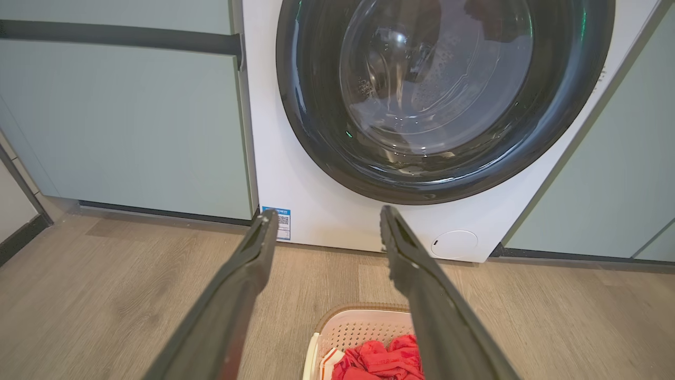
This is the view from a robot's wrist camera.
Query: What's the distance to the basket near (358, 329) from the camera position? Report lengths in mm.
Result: 454 millimeters
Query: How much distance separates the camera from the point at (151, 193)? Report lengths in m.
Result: 0.622 meters
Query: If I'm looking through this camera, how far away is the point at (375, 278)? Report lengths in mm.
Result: 659 millimeters
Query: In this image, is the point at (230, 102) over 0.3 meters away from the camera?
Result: yes
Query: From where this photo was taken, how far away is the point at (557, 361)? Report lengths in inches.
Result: 21.2 inches
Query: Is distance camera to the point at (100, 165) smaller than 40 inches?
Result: yes
